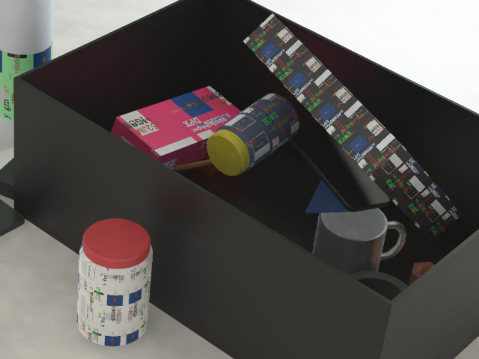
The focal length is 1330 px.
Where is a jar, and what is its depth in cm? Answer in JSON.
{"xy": [114, 282], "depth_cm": 158.0}
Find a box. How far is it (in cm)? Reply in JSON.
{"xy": [176, 126], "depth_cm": 183.5}
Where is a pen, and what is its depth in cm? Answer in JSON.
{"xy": [192, 165], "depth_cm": 182.3}
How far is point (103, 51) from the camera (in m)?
1.829
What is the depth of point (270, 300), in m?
1.561
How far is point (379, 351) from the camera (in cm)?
147.5
